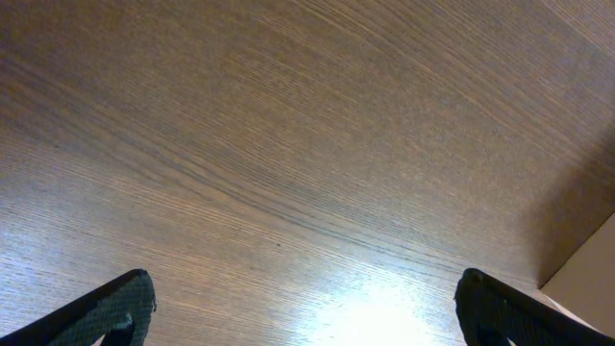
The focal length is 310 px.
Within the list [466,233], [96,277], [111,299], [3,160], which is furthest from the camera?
[466,233]

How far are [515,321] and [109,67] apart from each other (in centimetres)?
26.2

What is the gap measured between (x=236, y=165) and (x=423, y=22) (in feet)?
0.635

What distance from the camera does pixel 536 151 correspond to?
12.37 inches

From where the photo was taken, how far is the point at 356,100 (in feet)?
0.856

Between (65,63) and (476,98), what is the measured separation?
1.078ft

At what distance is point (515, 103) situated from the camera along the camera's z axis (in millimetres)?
295

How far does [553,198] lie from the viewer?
335 millimetres

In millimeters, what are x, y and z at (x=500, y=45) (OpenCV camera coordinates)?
(171, -115, 276)

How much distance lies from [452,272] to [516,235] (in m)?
0.083

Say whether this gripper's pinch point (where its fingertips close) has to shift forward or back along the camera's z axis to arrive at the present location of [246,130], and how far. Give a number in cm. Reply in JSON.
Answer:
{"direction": "forward", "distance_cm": 15.3}

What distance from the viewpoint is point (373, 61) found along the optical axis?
25.5 cm

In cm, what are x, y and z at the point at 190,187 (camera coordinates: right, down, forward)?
(-9.5, 1.1, 25.1)

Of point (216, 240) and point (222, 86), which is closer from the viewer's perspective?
point (222, 86)

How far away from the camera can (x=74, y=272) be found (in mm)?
250

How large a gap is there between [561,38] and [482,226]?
0.192 meters

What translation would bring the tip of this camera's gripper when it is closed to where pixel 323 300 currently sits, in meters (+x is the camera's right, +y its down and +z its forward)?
(0.015, 0.091, 0.211)

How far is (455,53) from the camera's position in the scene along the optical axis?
0.269m

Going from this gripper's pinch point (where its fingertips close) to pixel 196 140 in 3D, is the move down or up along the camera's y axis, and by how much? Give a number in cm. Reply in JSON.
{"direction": "up", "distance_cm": 5.9}

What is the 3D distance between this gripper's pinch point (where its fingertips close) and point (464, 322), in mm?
48

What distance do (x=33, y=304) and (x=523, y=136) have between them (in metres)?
0.461

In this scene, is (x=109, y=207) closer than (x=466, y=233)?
Yes

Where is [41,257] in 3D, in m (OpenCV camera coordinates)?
(-0.209, 0.065, 0.242)

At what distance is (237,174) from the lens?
0.257 meters

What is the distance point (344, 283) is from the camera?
1.005ft

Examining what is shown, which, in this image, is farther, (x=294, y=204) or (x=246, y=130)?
(x=294, y=204)

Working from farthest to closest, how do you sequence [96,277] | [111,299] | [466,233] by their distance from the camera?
[466,233], [96,277], [111,299]
